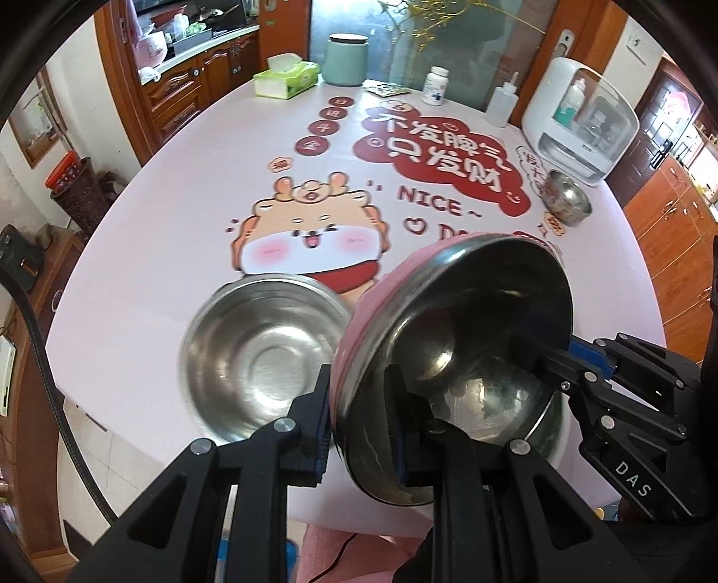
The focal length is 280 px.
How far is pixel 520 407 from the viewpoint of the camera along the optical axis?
5.05 inches

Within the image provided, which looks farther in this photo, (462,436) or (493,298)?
(493,298)

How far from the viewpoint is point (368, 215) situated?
33.2cm

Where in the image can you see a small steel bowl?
[565, 197]

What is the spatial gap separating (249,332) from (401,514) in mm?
221

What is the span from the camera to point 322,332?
0.240 meters

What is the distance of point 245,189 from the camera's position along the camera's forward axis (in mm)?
333

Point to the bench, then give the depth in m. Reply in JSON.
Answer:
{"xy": [188, 197], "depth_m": 0.320}

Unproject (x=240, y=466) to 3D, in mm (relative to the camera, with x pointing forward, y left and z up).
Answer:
(64, 33, -46)

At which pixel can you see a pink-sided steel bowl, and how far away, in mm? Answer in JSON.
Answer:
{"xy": [453, 350], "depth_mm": 145}

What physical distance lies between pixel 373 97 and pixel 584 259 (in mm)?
557

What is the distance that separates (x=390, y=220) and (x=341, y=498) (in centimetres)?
31.2

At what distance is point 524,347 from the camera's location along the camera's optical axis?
12.2 cm

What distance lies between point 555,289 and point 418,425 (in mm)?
90

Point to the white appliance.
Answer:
(583, 120)

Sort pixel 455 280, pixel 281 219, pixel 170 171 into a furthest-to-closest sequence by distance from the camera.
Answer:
pixel 170 171 > pixel 281 219 > pixel 455 280

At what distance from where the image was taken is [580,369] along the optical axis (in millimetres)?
93

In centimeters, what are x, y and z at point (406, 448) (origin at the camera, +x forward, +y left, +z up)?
(7.2, -1.4, -4.2)

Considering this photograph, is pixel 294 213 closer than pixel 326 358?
No

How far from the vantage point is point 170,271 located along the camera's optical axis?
270 millimetres

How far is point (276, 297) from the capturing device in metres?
0.229
